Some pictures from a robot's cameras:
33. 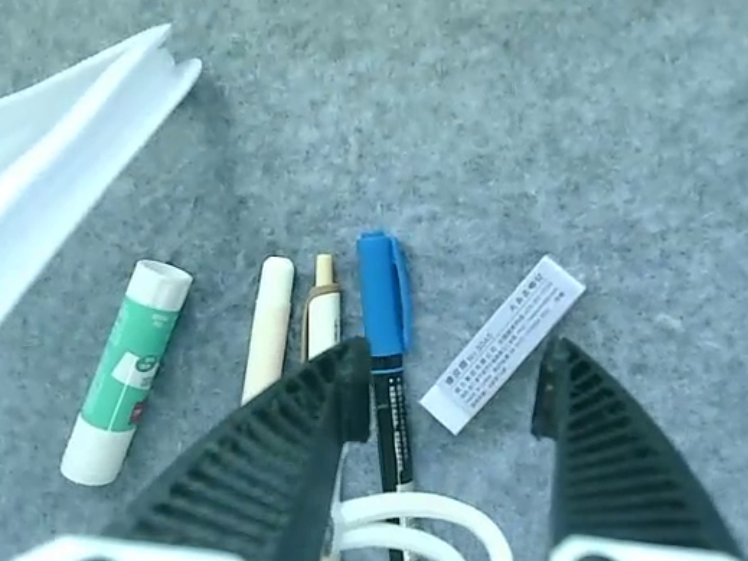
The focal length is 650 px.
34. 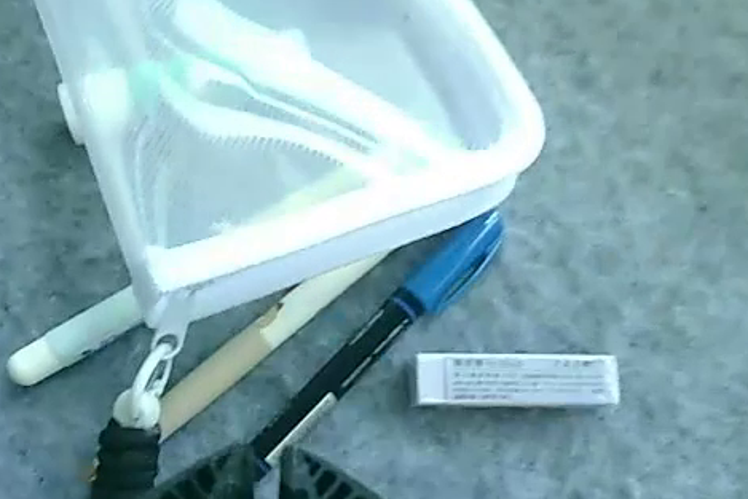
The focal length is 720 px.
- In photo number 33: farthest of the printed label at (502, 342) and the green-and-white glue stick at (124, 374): the green-and-white glue stick
